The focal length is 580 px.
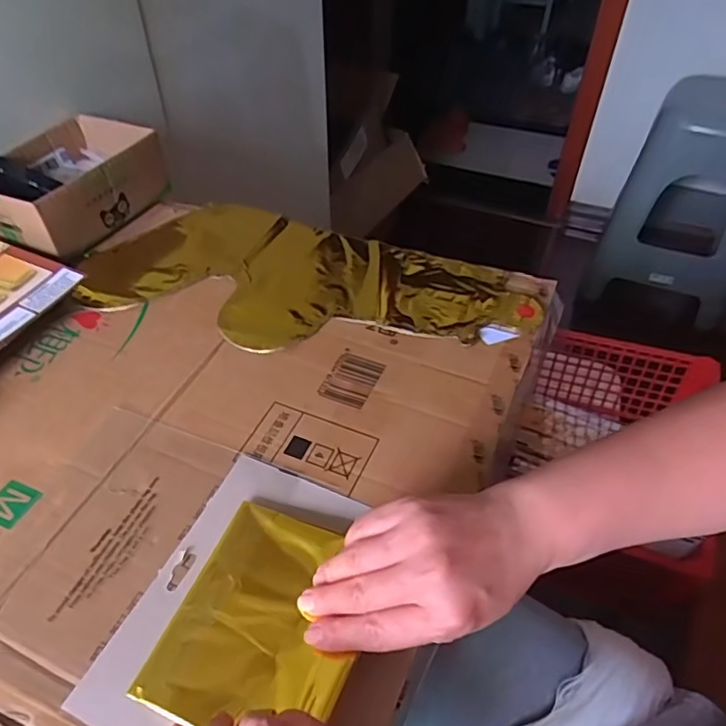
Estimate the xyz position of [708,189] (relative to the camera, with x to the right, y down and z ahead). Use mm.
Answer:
(1178, -579, 2184)

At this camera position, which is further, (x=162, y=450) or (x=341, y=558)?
(x=162, y=450)

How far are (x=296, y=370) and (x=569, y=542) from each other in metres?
0.256

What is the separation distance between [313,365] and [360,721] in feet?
0.910

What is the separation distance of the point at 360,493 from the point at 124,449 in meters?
0.181

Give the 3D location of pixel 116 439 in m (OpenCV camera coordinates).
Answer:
(-0.190, 0.059, 0.425)

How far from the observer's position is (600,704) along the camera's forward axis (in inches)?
15.46

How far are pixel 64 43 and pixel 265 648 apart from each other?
2.661ft

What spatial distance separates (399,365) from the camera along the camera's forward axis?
1.631ft

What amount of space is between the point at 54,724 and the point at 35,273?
0.417 m

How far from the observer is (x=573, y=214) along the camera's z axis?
2.351m

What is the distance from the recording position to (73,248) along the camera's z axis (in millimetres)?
605

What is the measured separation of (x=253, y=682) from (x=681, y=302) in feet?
6.689

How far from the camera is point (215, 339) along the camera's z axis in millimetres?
507

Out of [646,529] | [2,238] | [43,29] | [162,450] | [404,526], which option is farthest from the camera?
[43,29]

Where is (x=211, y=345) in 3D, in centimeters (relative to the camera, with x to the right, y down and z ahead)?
(-13.3, -1.4, 50.1)

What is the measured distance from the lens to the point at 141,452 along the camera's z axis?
1.361 ft

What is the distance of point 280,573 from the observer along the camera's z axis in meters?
0.344

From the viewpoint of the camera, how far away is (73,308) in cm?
55.3

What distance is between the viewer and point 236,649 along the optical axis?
310mm

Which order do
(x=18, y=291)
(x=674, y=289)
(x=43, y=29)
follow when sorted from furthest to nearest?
(x=674, y=289) → (x=43, y=29) → (x=18, y=291)

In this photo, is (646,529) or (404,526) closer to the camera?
(404,526)

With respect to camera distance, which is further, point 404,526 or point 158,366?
point 158,366
